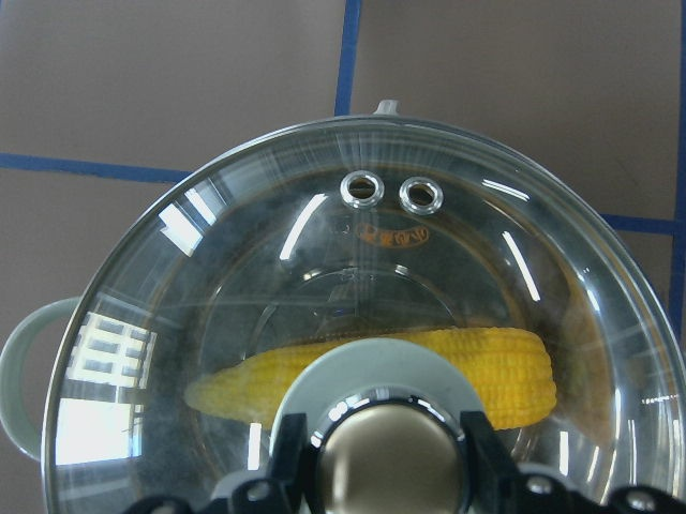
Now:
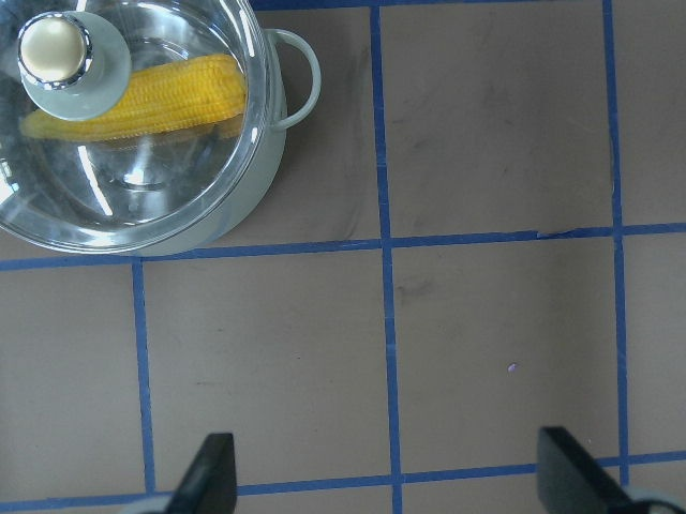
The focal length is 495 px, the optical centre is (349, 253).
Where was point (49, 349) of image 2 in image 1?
out of view
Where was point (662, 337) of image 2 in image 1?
out of view
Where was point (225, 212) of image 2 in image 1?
out of view
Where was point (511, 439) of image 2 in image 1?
out of view
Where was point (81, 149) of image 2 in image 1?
hidden
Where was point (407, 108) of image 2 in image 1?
out of view
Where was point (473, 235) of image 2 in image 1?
out of view
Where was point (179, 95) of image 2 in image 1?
hidden
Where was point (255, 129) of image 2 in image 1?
out of view
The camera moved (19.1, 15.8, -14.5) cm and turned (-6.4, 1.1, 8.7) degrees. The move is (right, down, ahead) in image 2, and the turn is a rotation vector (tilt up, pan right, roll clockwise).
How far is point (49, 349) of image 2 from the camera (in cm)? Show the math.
Match in image 1: out of view, so can't triangulate
Estimated depth ~ 48.0 cm
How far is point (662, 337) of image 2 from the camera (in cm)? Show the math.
Match in image 1: out of view, so can't triangulate
Estimated depth ~ 50.9 cm
